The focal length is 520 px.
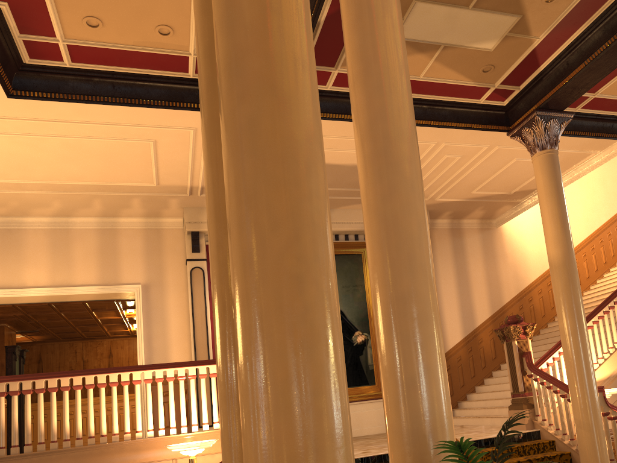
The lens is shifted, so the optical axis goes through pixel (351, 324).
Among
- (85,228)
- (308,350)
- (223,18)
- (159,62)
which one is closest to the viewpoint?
(308,350)

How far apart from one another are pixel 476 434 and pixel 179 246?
6.84m

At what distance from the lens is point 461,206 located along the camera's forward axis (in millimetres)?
11841

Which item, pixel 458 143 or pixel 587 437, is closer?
pixel 587 437

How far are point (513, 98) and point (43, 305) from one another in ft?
30.2

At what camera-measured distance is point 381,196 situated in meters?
2.75

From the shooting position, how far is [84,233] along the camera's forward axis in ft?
33.1

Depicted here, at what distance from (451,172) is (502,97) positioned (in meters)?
2.65

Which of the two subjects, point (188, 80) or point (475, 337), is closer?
point (188, 80)

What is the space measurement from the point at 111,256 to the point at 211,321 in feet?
7.55

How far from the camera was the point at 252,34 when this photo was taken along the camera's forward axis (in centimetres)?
171

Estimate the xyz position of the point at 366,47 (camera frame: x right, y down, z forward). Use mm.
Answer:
(68, -1517, 2864)

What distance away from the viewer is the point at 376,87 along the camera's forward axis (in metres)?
2.82

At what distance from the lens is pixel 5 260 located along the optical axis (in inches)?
377

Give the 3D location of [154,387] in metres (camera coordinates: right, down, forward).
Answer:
(-3.70, 1.20, 9.98)

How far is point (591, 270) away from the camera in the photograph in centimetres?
1380

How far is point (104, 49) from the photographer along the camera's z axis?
5519 mm

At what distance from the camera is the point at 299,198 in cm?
165

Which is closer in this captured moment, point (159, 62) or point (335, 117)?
point (159, 62)

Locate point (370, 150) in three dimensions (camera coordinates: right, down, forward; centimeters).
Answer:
(10, -93, 280)

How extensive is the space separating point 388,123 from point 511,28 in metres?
4.16

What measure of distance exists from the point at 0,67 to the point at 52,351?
1072cm

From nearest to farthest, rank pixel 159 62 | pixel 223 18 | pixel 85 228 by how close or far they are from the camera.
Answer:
pixel 223 18 → pixel 159 62 → pixel 85 228
